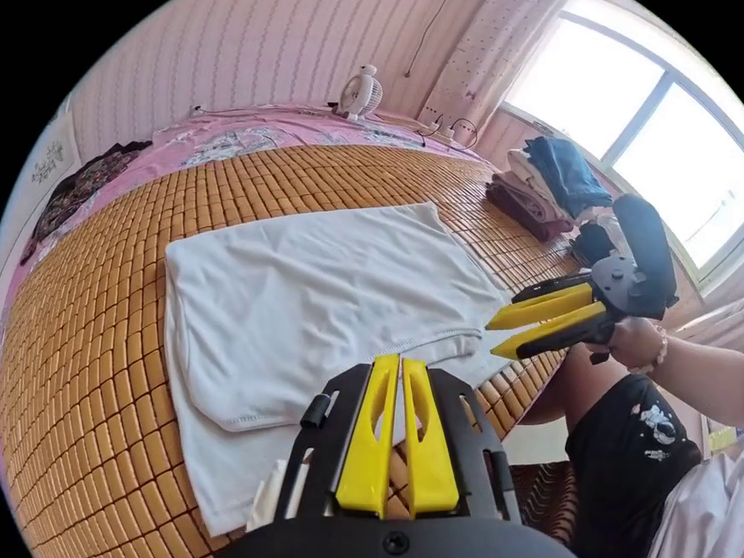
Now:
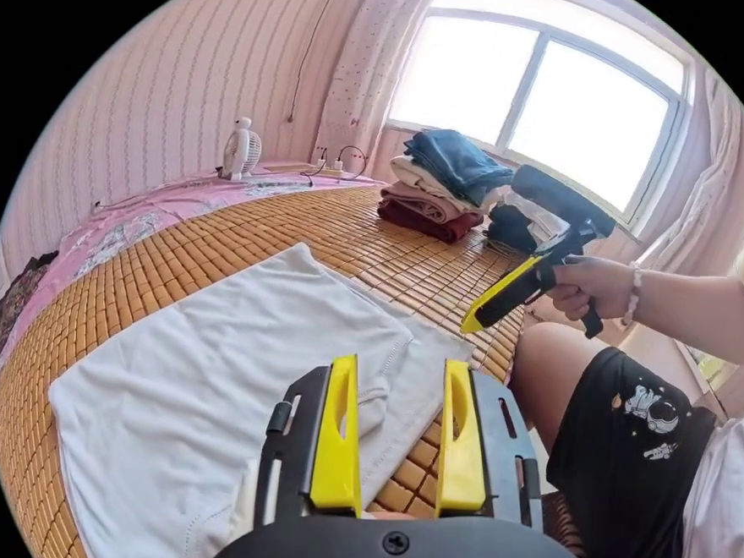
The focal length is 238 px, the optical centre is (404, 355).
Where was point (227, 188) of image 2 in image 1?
[344, 126]
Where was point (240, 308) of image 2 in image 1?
[380, 236]
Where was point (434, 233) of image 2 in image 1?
[530, 228]
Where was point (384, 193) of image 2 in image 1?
[495, 177]
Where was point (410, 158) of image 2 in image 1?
[527, 156]
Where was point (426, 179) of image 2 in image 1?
[536, 179]
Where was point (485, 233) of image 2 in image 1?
[571, 242]
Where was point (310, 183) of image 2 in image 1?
[423, 144]
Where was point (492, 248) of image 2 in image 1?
[573, 257]
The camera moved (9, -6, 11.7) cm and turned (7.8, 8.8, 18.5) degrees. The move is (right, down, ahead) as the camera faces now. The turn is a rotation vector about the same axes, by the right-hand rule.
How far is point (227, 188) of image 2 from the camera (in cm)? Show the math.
Match in image 1: (344, 126)
Lens distortion: too large to triangulate
Depth: about 80.0 cm
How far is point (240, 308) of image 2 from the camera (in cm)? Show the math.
Match in image 1: (380, 236)
Lens distortion: too large to triangulate
Depth: about 33.3 cm
